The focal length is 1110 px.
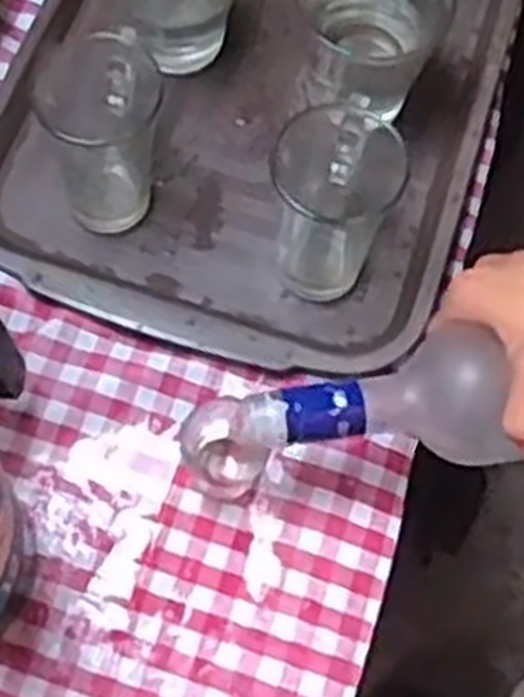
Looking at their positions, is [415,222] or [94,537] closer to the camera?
[94,537]

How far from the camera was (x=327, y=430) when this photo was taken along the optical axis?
0.561 meters

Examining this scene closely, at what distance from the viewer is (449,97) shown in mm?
739

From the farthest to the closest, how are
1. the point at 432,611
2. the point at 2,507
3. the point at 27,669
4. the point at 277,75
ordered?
the point at 432,611, the point at 277,75, the point at 27,669, the point at 2,507

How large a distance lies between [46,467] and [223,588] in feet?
0.392

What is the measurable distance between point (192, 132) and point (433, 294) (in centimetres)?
18.8

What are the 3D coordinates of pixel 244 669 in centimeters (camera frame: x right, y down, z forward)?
(-1.0, 16.7, 59.3)

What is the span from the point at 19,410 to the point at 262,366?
0.141 meters

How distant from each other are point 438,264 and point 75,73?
248 mm

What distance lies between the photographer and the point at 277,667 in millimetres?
596

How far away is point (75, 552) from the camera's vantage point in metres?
0.612

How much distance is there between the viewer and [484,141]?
711mm

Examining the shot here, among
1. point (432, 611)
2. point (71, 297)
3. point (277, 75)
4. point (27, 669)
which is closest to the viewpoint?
point (27, 669)

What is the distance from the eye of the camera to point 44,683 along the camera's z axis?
584 millimetres

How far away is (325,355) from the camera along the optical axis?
2.129 feet

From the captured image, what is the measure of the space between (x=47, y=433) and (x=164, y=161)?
0.629 feet

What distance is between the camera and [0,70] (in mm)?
722

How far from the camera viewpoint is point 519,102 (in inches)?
59.52

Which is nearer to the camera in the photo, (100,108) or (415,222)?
(100,108)

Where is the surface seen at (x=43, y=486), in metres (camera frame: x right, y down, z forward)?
(-0.123, 0.077, 0.623)

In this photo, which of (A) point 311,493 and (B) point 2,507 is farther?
(A) point 311,493

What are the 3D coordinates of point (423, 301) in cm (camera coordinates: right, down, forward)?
(9.6, -2.8, 66.8)

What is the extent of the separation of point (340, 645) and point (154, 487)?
13.1 cm
